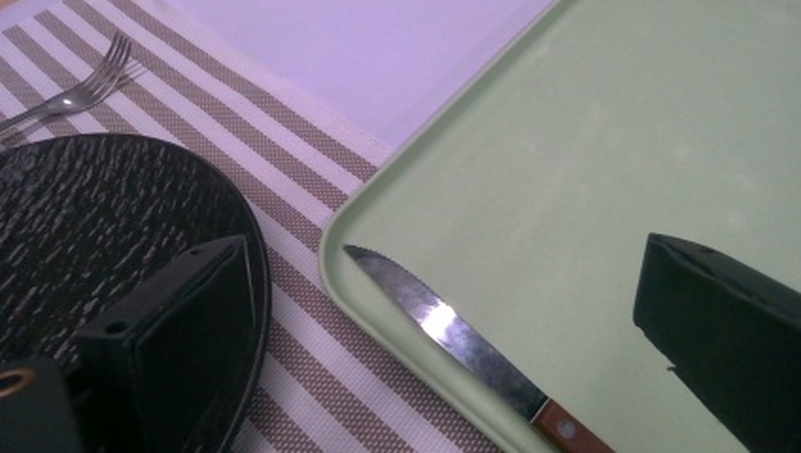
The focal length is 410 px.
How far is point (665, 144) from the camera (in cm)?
21.7
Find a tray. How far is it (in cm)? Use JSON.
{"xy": [618, 136], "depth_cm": 22.1}
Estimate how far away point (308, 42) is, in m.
0.275
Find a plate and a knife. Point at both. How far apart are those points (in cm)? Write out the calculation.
Plate: at (116, 201), depth ≈ 19.9 cm
Knife: at (431, 314), depth ≈ 17.7 cm
Difference in the image plane ≈ 16.1 cm
Depth difference = 19.9 − 17.7 = 2.2 cm
Total distance = √(difference in the image plane² + depth difference²) = √(16.1² + 2.2²) = 16.2 cm
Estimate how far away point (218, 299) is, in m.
0.078
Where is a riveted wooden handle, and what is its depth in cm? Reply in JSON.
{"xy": [558, 425], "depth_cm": 14.8}
